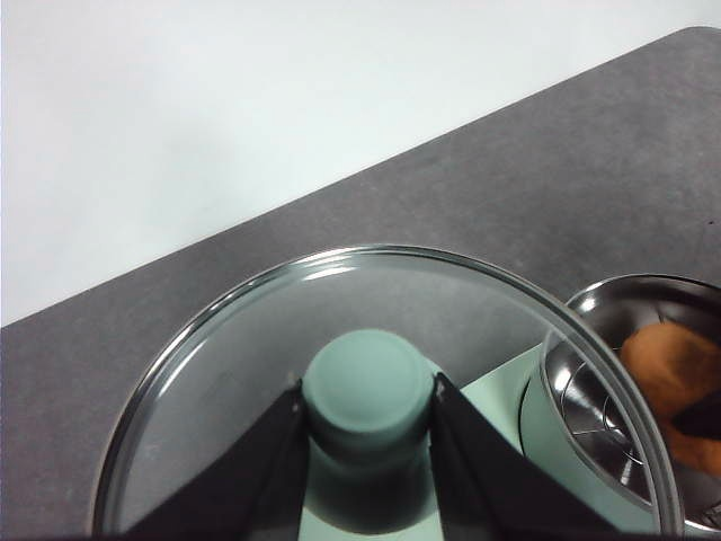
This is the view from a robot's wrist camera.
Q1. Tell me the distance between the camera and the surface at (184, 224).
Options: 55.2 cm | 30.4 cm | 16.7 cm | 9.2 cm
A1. 55.2 cm

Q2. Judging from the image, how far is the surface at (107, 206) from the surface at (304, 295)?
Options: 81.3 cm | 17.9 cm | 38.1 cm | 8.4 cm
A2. 38.1 cm

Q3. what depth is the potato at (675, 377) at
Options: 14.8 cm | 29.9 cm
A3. 29.9 cm

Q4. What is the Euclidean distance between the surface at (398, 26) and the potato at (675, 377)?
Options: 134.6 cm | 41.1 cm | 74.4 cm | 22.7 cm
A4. 41.1 cm

